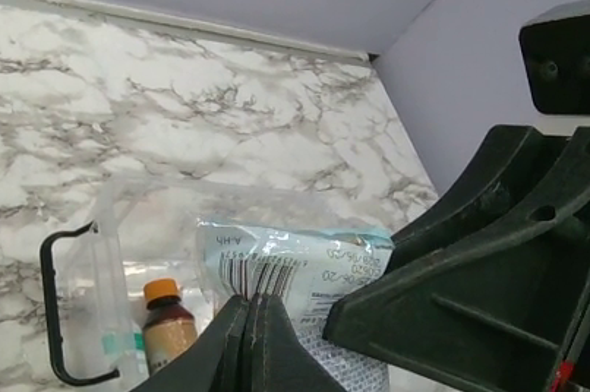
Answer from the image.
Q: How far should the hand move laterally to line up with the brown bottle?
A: Maybe 7.7 centimetres to the left.
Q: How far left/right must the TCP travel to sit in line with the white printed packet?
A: From here, 1.6 centimetres to the right.
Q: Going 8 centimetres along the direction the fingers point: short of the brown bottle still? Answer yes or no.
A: Yes.
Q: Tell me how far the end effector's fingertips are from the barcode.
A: The barcode is 0.9 centimetres away.
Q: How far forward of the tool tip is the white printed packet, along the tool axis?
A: I'd say 1.3 centimetres.
